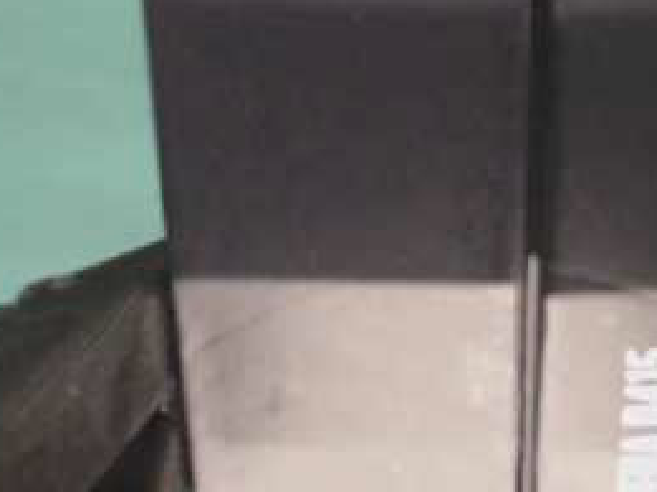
**I'd like the distance from the camera to the surface at 587,84. (Unit: m) Leave out the unit.**
0.130

**Taking 0.3 m as the threshold, is the surface at 638,213 beyond it from the camera? Yes or no?**
no

**So how far away from us is the surface at 122,74 in this picture, in m? Leave out the unit.**
0.415

**Need the camera-distance difference: the surface at 461,440 minus the surface at 56,480. (Unit: m) Leave out the unit.**
0.032

**Could you estimate how far the surface at 420,298 is from the camera, in m? Leave out the unit.**
0.140

**Kindly provide the distance between the surface at 638,213 and the surface at 256,180. (Unit: m) Leave out the unit.**
0.032

